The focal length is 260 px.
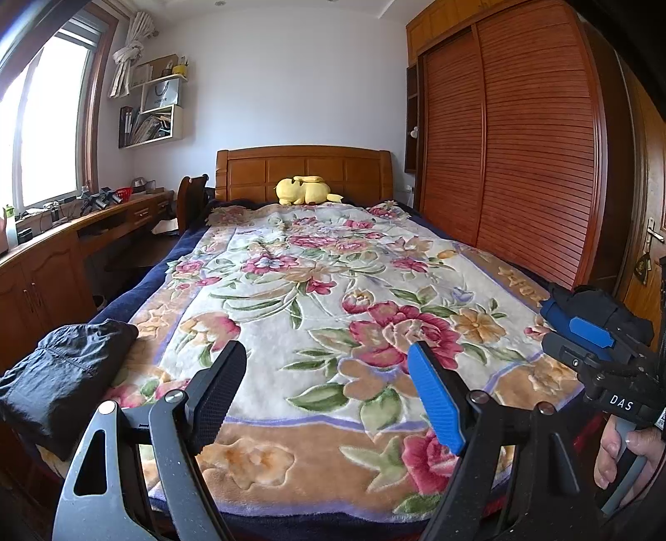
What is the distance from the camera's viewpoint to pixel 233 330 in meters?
0.53

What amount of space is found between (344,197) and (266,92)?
110.6 centimetres

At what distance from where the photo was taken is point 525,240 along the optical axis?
0.86m

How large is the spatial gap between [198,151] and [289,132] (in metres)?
0.78

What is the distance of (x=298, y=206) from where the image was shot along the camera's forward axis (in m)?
1.70

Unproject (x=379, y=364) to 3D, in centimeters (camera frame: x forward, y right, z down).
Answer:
(45.8, 8.8, 17.6)

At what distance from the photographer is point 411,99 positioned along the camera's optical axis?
173.1cm

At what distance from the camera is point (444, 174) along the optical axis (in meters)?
1.44

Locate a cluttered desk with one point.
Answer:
(83, 225)

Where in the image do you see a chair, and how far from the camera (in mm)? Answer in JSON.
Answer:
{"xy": [192, 197], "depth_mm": 1313}

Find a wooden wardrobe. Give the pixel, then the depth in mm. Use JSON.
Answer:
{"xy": [521, 137], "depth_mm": 775}

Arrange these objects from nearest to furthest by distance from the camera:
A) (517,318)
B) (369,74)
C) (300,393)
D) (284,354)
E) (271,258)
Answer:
(300,393) → (284,354) → (517,318) → (271,258) → (369,74)

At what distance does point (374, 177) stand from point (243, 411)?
194.6 cm

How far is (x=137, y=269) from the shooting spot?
1070mm

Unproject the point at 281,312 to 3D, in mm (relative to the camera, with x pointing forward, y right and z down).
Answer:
(618, -127, 102)

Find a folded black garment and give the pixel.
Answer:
(62, 375)

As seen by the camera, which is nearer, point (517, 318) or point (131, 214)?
point (517, 318)

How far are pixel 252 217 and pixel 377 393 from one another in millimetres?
1423

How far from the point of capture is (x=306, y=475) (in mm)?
235

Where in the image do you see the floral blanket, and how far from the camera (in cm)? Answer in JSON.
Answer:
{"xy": [325, 283], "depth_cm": 77.2}

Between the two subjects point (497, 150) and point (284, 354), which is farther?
point (497, 150)

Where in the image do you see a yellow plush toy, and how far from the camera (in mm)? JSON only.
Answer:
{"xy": [306, 190], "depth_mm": 1701}

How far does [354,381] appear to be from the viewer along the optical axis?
1.352ft
